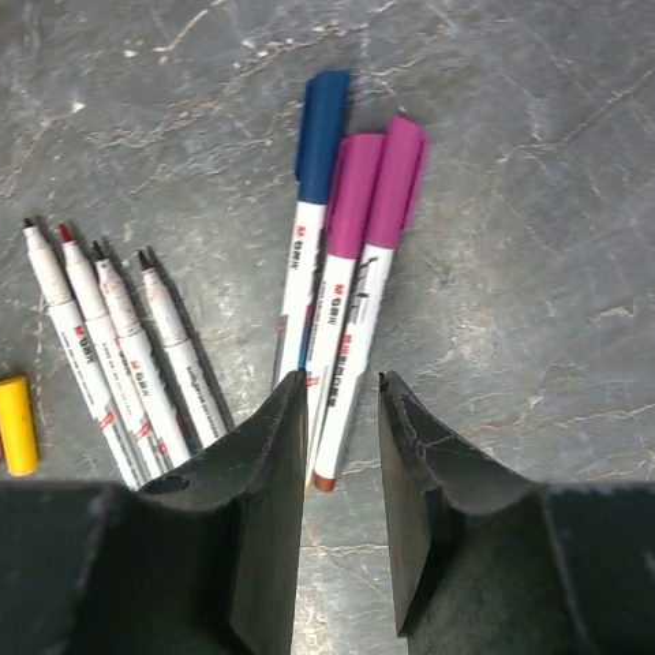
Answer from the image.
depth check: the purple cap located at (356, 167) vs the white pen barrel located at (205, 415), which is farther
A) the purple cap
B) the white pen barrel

B

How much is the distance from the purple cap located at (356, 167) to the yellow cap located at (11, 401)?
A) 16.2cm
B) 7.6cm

A

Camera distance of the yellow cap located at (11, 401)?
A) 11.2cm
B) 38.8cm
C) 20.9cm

C

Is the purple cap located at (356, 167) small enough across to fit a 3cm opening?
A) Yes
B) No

A

